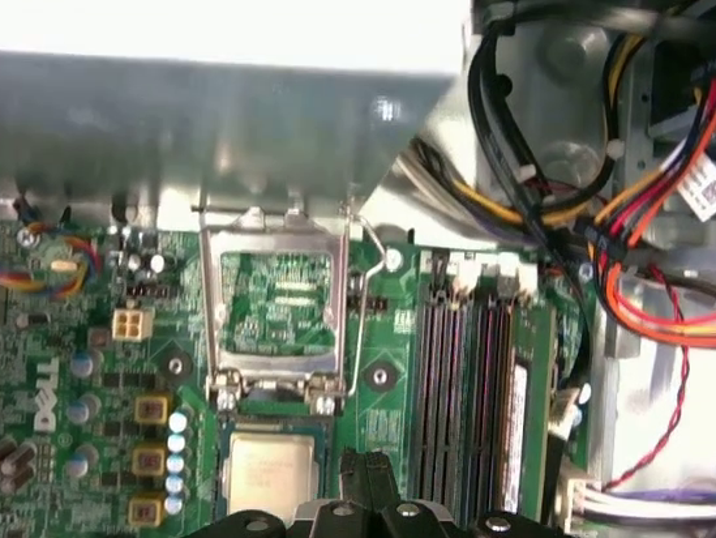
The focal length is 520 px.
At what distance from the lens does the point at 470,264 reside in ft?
0.582

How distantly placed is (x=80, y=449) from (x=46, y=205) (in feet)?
0.300

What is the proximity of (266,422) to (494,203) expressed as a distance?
0.380ft

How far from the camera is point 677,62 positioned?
0.629 feet

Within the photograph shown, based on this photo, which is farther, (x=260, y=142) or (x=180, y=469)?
(x=180, y=469)

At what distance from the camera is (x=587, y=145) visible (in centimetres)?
21.1

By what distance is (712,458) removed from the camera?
0.219 meters

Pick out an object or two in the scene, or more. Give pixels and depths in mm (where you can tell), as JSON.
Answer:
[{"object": "wires", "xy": [648, 200]}, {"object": "white tag", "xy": [710, 191], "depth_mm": 164}, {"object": "cpu", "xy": [271, 472], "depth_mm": 184}, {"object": "green circuit board", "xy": [387, 413], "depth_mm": 194}, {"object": "logo", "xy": [43, 396], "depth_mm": 184}]

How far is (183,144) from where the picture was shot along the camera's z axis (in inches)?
3.38

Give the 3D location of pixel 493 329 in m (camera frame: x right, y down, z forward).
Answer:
(0.049, 0.022, 0.191)

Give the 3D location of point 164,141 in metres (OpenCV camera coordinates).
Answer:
(-0.032, -0.021, 0.084)

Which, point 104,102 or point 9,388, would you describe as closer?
point 104,102

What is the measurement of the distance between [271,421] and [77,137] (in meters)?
0.130

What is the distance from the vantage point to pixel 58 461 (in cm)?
18.4

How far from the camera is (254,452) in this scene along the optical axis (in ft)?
0.602

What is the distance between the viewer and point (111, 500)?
186 mm

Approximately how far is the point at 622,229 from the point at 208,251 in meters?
0.130

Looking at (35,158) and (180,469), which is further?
(180,469)
